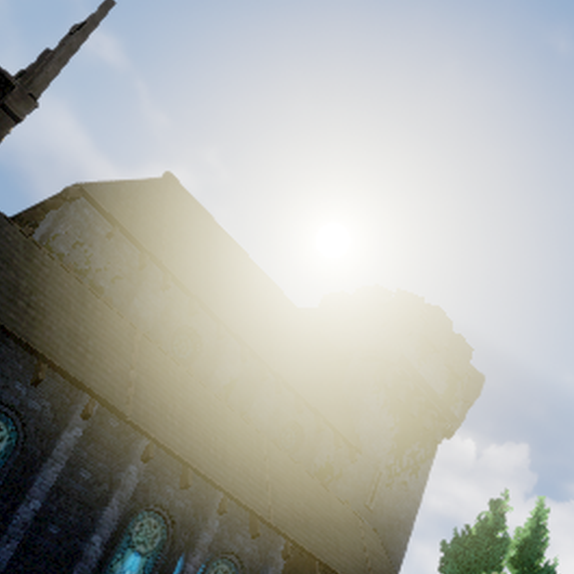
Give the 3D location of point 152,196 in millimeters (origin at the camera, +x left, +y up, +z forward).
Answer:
(4759, 3060, 25479)

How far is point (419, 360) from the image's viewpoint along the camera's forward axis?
3238 centimetres

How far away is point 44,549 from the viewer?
1573 centimetres

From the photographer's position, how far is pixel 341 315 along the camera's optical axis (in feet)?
115

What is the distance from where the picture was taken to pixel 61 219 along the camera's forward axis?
21.7 m

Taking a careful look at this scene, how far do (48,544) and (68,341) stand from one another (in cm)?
495

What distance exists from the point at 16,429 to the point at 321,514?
11.7 m

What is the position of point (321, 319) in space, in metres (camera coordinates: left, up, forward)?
(-1.79, -1.83, 35.27)

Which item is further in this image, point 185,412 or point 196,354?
point 196,354

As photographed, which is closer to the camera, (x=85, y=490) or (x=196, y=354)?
(x=85, y=490)

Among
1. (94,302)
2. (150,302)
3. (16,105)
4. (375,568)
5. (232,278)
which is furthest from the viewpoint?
(232,278)

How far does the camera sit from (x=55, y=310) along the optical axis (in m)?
17.6

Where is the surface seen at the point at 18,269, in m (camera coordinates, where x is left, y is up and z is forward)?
(6.58, 0.32, 17.36)

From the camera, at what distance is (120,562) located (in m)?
17.1

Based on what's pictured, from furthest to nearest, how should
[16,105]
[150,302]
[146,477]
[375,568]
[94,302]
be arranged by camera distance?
1. [375,568]
2. [150,302]
3. [94,302]
4. [146,477]
5. [16,105]

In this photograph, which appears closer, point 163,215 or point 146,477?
point 146,477

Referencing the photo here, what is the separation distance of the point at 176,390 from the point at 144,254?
4790 millimetres

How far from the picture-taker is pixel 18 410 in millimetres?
15854

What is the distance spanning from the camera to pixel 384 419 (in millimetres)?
30802

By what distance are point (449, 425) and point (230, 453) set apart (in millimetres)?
16401

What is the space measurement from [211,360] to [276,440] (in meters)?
3.68

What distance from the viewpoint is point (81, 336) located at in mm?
17880

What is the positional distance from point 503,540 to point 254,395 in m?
10.4
